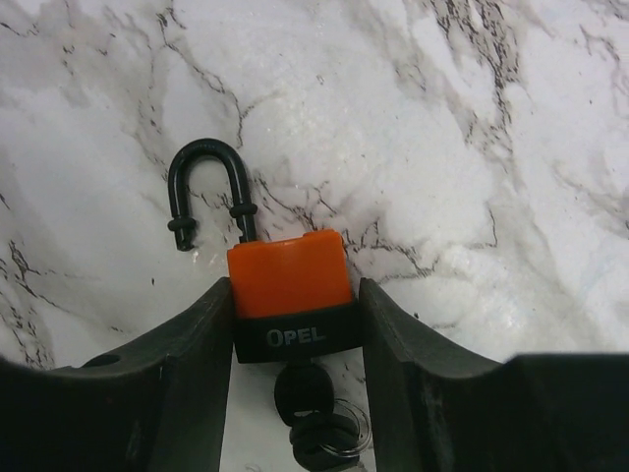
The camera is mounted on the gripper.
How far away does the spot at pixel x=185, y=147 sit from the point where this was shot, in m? 0.15 meters
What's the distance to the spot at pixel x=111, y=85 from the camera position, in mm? 150 millimeters
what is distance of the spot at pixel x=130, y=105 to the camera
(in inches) 6 inches
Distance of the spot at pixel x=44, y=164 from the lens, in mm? 154 millimeters
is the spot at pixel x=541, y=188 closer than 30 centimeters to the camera Yes
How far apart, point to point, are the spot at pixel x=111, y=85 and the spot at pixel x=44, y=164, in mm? 42 millimeters
